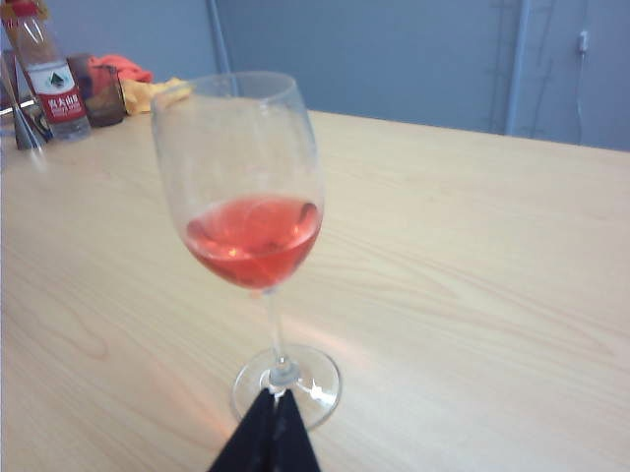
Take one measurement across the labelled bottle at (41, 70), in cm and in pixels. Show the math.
True size ~ 6.9 cm
Opposite edges: (28, 76), (66, 60)
Size in pixels = sqrt((66 - 28)**2 + (76 - 60)**2) = 41 px
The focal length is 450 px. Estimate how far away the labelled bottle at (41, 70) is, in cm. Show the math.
Distance from the camera = focal length * true size / size in pixels = 450 * 6.9 / 41 = 75.7 cm
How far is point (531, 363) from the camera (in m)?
0.305
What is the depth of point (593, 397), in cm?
27.9
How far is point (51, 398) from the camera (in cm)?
31.8
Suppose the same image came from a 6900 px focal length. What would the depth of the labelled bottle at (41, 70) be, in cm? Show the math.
Distance from the camera = focal length * true size / size in pixels = 6900 * 6.9 / 41 = 1161.2 cm
